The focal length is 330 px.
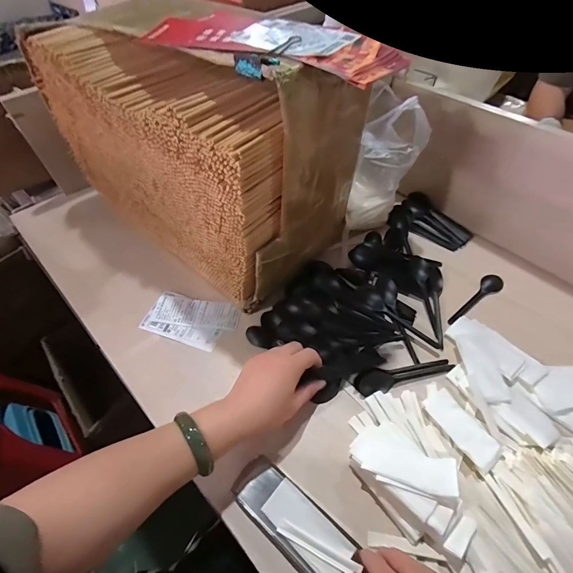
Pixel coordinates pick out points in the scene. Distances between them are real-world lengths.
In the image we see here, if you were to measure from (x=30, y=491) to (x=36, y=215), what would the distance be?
605 mm

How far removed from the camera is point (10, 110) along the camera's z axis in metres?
0.574

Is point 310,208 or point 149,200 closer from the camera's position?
point 310,208

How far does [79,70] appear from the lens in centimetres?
45.6

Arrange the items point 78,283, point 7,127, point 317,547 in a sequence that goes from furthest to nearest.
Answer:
point 7,127 → point 78,283 → point 317,547

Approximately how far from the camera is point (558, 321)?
49.6 cm

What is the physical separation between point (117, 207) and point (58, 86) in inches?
7.75

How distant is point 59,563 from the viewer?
24.6cm

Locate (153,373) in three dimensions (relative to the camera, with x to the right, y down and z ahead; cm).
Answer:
(-19.1, 12.5, 47.0)

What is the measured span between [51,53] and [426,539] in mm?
774

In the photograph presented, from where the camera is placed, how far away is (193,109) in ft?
1.181

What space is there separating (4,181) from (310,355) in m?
0.751

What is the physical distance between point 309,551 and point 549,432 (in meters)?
0.317

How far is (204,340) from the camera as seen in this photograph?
1.639 feet

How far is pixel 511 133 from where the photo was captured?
1.653 feet

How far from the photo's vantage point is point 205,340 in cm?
50.0

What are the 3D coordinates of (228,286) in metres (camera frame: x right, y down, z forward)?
(-0.086, 0.000, 0.484)

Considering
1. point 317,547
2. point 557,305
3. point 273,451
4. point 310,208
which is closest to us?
point 317,547

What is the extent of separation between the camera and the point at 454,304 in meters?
0.525

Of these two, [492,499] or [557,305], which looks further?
[557,305]

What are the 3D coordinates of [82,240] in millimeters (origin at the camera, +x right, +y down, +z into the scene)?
(-392, -88, 630)

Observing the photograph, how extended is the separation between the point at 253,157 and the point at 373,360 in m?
0.315

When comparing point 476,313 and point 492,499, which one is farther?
point 476,313
